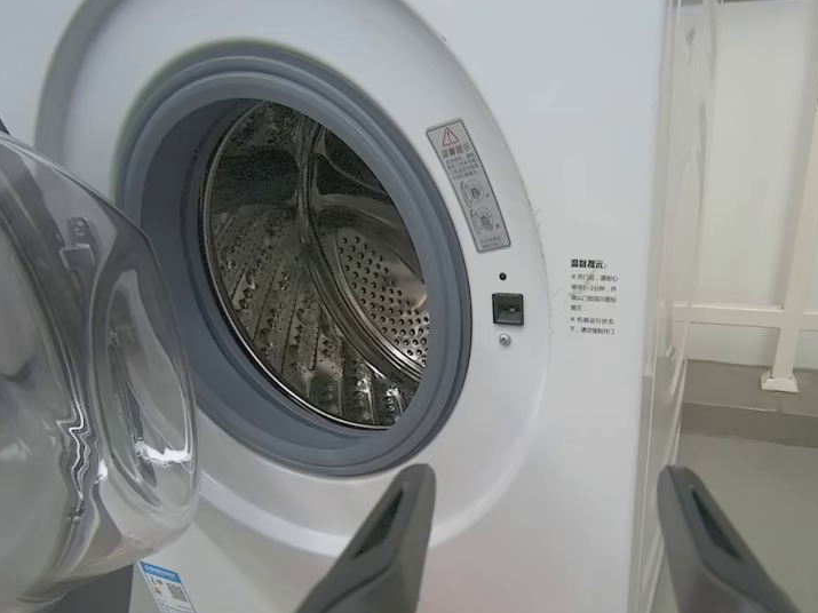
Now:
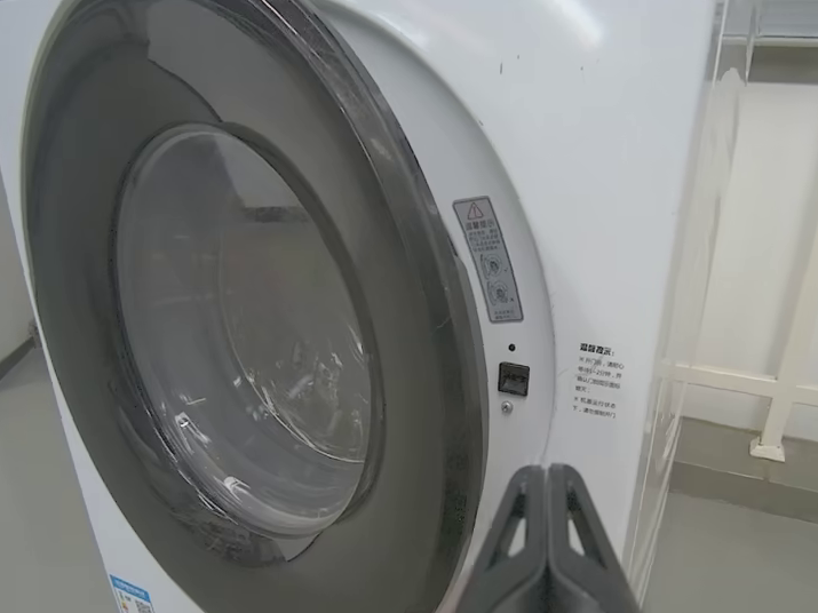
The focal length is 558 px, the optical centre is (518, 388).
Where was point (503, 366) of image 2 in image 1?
[496, 297]
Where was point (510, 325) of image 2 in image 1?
[498, 252]
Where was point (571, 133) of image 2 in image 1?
[538, 36]
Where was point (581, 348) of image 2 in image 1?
[572, 264]
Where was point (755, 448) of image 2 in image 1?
[766, 382]
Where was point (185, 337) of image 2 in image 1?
[179, 313]
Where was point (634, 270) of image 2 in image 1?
[618, 175]
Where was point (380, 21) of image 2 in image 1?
out of view
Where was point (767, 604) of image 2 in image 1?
[791, 531]
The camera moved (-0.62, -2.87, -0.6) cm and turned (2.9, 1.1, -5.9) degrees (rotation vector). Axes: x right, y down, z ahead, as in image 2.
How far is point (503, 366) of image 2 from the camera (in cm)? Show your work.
Same point in image 1: (496, 297)
Lens distortion: small
Without the rotation = (496, 297) rotated by (-2.9, -1.1, 5.9) degrees = (493, 323)
Shift in y = 323 − 366 = -43 px
Pixels from centre = 323 − 388 = -65 px
Depth = (focal length × move down − pixels from centre × move ahead) / shift = (558 × (-2.87) − (-65) × (-0.6)) / (-43) = (-1601.46 − 39) / (-43) = -1640.46 / (-43) = 38.2 cm
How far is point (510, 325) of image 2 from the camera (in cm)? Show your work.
Same point in image 1: (498, 252)
Lens distortion: small
Without the rotation = (498, 252) rotated by (-2.9, -1.1, 5.9) degrees = (500, 280)
Shift in y = 280 − 325 = -45 px
Pixels from centre = 280 − 388 = -108 px
Depth = (focal length × move down − pixels from centre × move ahead) / shift = (558 × (-2.87) − (-108) × (-0.6)) / (-45) = (-1601.46 − 64.8) / (-45) = -1666.26 / (-45) = 37.0 cm
